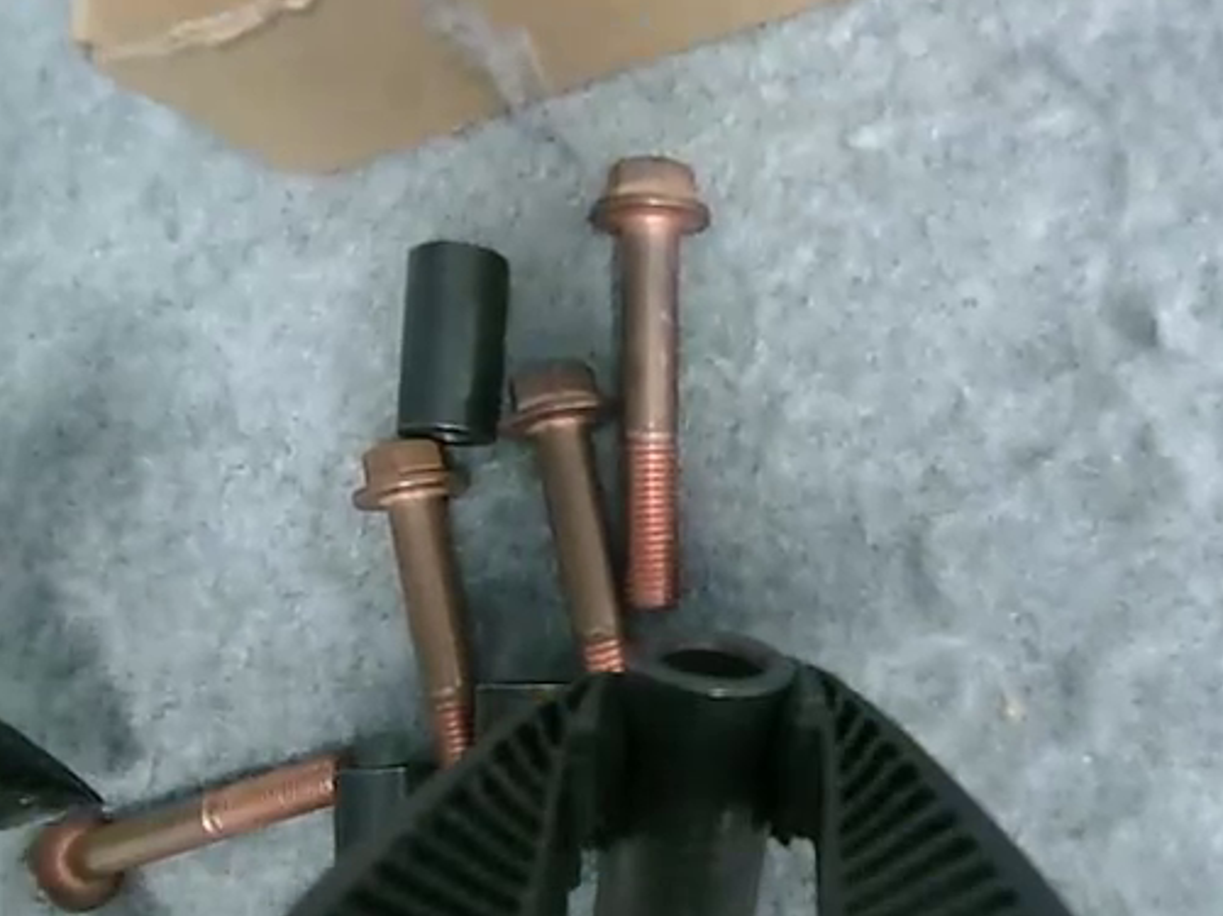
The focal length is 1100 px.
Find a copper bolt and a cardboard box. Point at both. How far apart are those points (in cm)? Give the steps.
Copper bolt: at (648, 208), depth ~ 18.2 cm
Cardboard box: at (328, 37), depth ~ 18.2 cm
Difference across the image ~ 5.9 cm
Depth difference = 18.2 - 18.2 = 0.0 cm
Distance = sqrt(difference across the image**2 + depth difference**2) = sqrt(5.9**2 + 0.0**2) = 5.9 cm
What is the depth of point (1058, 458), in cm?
16.5
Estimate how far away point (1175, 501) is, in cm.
15.8
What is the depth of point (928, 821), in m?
0.099
